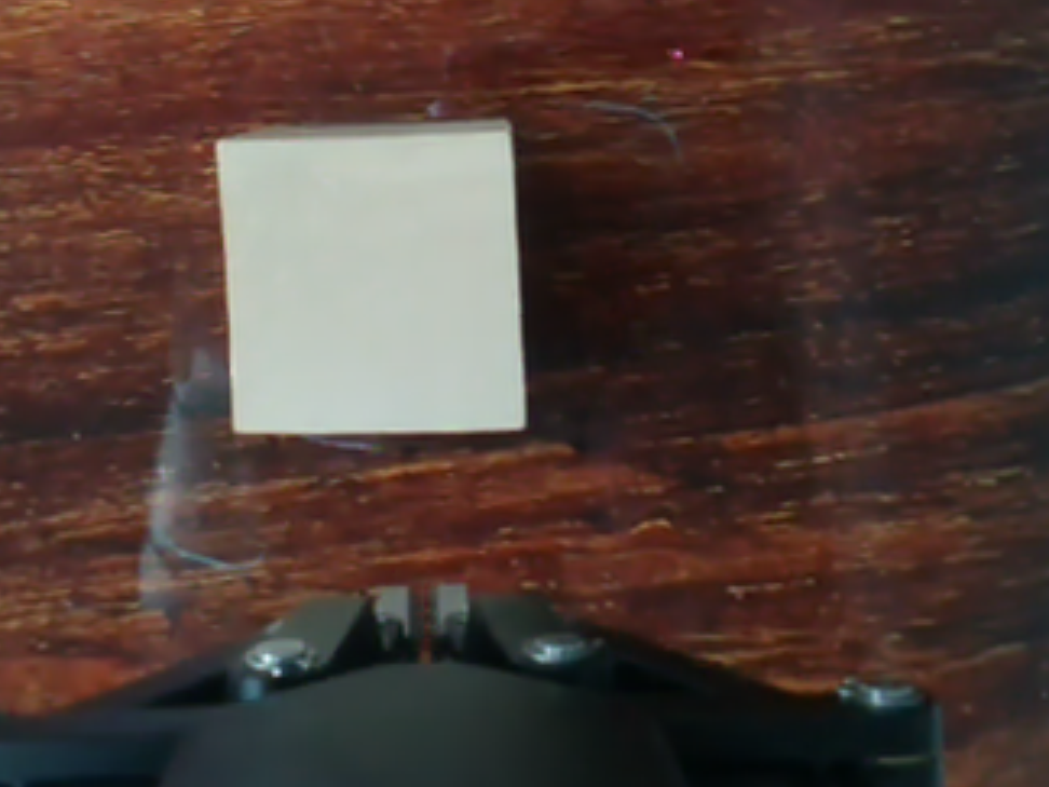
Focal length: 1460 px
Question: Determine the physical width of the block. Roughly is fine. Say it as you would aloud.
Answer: Fifty-seven millimetres

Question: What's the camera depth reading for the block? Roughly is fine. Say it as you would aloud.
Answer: Two hundred eighty-four millimetres

